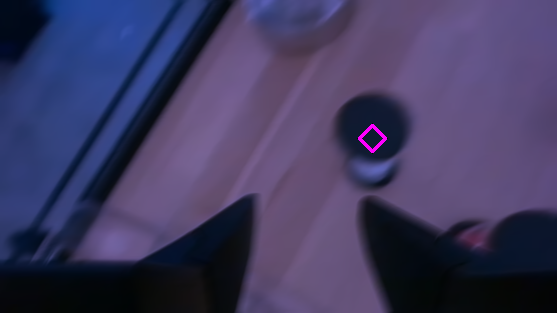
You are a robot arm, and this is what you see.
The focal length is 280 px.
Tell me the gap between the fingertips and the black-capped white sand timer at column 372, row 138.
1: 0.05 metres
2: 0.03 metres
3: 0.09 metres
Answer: 3
